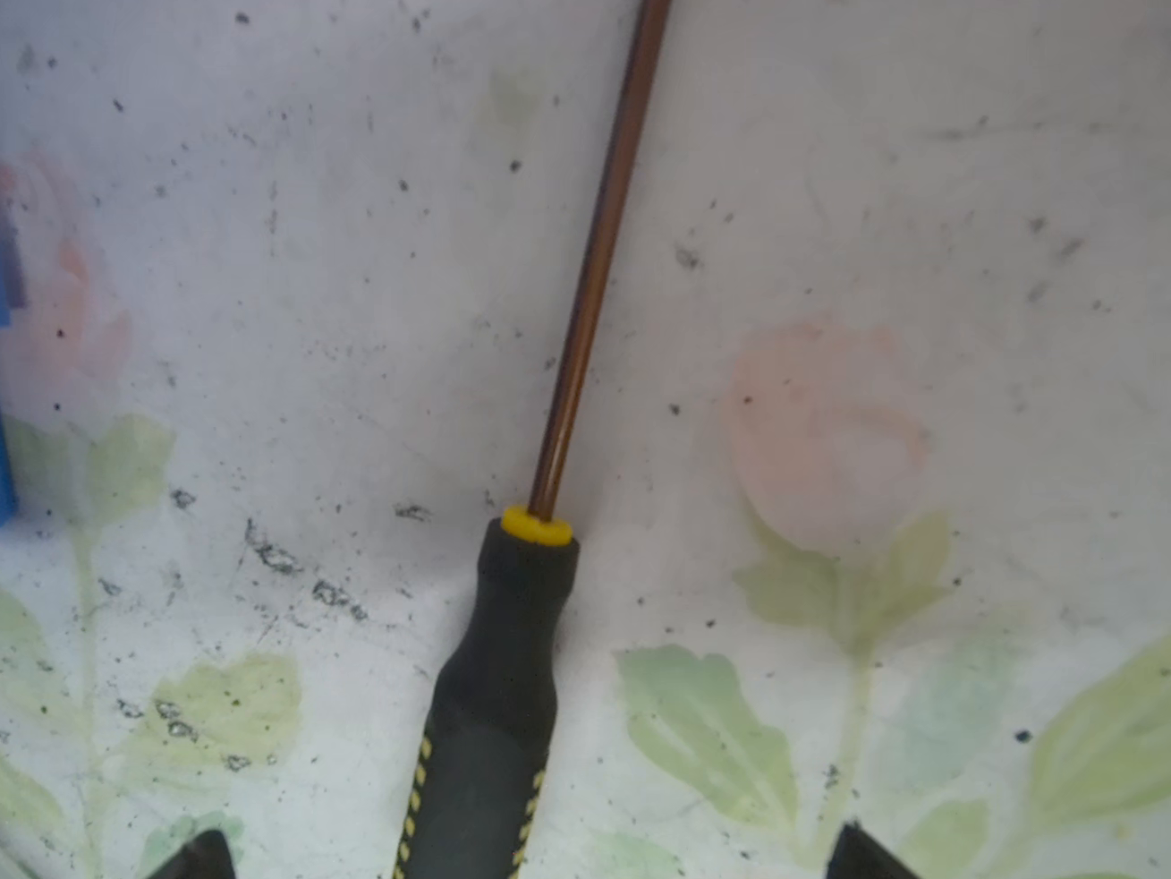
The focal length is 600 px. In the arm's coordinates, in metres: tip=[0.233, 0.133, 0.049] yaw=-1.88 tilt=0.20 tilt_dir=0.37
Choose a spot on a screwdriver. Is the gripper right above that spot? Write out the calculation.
Screwdriver: at (495, 695)
Where the gripper would land: (551, 746)
Error right in the image ≈ -0.011 m
Error up in the image ≈ 0.010 m
Image right, in the arm's axes = (cos(yaw), sin(yaw)) = (cos(-1.88), sin(-1.88)) = (-0.304, -0.953)
Image up, in the arm's axes = (-sin(yaw), cos(yaw)) = (0.953, -0.304)
Move = error right * image right + error up * image up = -0.011 * (-0.304, -0.953) + 0.010 * (0.953, -0.304) = (0.013, 0.007) m
Target = tip + move = (0.233, 0.133) + (0.013, 0.007) = (0.246, 0.140) m
Length of the move = sqrt(0.013^2 + 0.007^2) = 0.015 m
Lined up (within 0.02 m)? 0.015 < 0.02, so yes
